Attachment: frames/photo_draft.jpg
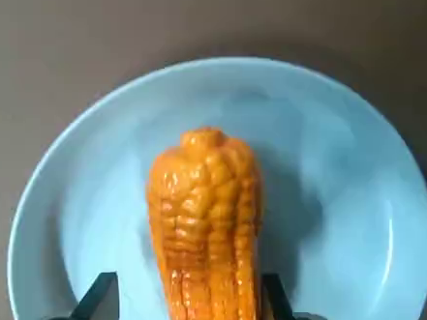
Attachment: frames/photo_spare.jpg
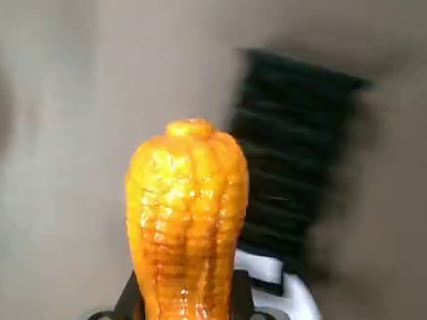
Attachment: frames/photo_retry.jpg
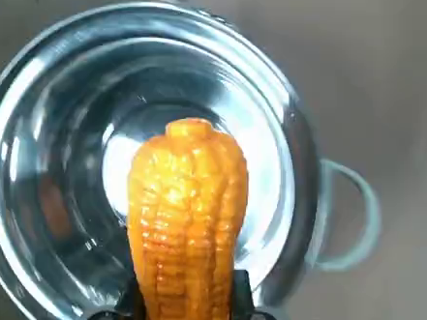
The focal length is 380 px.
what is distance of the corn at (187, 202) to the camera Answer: About 11.2 centimeters.
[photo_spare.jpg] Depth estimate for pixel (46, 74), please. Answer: About 44.6 centimeters.
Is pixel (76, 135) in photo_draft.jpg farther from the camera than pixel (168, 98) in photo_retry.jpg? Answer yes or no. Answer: No.
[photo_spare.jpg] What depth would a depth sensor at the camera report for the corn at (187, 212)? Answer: About 11.8 centimeters.
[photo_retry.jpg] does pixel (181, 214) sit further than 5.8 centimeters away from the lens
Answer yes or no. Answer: Yes.
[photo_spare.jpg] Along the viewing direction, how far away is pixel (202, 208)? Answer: About 11.8 centimeters.
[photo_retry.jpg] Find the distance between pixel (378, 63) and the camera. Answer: About 34.6 centimeters.
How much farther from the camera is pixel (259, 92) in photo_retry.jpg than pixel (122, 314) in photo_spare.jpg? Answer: 11.1 centimeters.
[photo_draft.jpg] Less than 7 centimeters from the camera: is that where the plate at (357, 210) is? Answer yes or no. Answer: No.
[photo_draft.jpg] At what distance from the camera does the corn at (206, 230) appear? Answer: About 12.2 centimeters.
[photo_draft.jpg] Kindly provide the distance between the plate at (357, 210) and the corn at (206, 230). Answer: About 9.2 centimeters.
